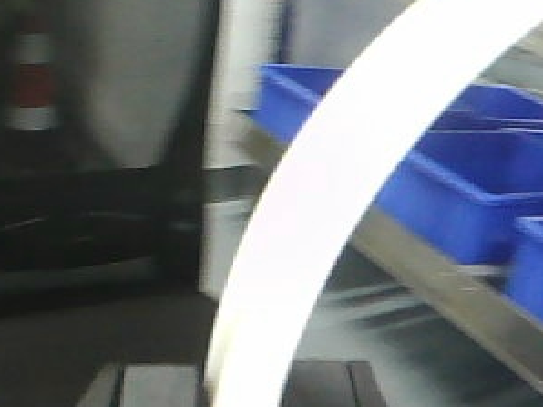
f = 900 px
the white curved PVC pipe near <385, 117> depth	0.09 m
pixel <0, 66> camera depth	1.30 m
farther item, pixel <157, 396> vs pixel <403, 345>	pixel <403, 345>
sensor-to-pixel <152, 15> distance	1.39 m
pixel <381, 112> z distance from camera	0.09 m
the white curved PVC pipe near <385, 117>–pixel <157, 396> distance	0.04 m
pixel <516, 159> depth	2.21 m
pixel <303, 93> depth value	2.15 m
